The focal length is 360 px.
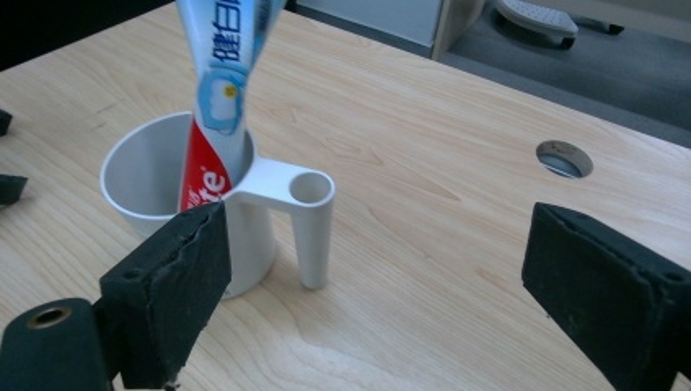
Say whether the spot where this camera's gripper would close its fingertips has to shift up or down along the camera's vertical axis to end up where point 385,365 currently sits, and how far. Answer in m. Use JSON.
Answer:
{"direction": "down", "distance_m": 0.094}

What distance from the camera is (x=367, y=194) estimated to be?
290mm

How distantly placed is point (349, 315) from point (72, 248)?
0.20 meters

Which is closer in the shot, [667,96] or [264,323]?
[264,323]

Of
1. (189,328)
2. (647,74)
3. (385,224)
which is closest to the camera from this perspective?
(189,328)

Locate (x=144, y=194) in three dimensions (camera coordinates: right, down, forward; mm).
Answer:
(-115, 0, 202)

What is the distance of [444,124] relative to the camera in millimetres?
349

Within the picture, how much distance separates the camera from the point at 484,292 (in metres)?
0.24

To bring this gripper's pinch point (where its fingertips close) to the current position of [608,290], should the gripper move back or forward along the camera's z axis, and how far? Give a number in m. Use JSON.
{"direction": "back", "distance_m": 0.044}

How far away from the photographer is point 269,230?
219 millimetres

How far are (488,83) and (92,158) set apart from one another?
0.41 metres

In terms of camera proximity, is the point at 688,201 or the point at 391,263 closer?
the point at 391,263

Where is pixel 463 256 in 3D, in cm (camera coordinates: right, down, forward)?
(8.6, 4.4, 25.5)

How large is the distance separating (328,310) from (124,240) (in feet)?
0.52

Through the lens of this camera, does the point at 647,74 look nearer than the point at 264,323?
No

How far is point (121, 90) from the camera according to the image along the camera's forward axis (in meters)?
0.37

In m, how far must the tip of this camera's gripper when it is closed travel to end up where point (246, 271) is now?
0.13

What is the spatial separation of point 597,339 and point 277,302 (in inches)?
7.47

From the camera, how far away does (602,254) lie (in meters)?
0.07

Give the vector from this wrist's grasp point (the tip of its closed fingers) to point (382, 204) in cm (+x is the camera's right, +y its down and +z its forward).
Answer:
(2.1, 0.1, 17.2)

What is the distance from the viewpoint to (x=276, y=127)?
34.1 cm

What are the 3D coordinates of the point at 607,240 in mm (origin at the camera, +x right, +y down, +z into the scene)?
(53, 9, 71)

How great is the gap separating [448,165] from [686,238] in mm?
185

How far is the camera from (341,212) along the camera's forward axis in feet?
0.91

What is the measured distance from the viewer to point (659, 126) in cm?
128.5

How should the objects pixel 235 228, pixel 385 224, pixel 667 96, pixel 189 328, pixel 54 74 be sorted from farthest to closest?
pixel 667 96 → pixel 54 74 → pixel 385 224 → pixel 235 228 → pixel 189 328

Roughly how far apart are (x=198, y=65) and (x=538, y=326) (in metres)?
0.24
